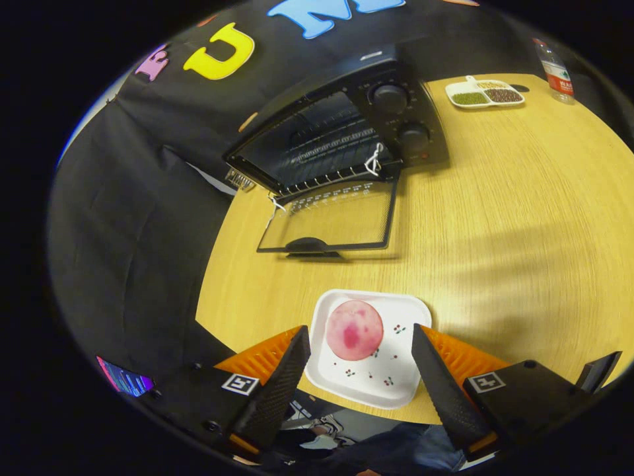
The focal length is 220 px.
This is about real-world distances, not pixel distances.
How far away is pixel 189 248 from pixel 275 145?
0.750 meters

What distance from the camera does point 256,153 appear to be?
38.4cm

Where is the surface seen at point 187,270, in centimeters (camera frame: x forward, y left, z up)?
(86.6, 61.1, -15.9)

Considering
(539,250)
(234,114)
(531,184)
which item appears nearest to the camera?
(539,250)

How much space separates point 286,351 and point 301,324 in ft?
0.675

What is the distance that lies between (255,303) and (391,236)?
30.2cm

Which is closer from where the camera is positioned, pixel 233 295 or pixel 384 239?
pixel 384 239

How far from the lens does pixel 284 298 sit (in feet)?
1.147

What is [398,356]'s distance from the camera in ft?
0.599

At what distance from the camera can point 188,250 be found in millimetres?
890

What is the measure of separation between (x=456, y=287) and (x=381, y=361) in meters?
0.125

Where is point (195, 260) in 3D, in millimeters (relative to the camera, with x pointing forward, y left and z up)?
(906, 586, -112)

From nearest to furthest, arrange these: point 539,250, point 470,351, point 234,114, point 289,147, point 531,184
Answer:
point 470,351
point 539,250
point 531,184
point 289,147
point 234,114

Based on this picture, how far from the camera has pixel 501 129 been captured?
0.199 m

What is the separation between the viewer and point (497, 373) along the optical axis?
4.7 centimetres

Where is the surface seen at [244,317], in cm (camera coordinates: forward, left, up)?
(41.1, 16.0, -18.3)

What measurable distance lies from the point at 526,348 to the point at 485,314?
65mm

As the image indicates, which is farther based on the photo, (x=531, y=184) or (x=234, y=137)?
(x=234, y=137)

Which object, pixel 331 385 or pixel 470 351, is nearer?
pixel 470 351

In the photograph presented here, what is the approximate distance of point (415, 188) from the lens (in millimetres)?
271

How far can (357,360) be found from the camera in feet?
0.686

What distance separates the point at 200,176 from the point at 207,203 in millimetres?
181

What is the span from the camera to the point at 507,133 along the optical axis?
19.1 cm
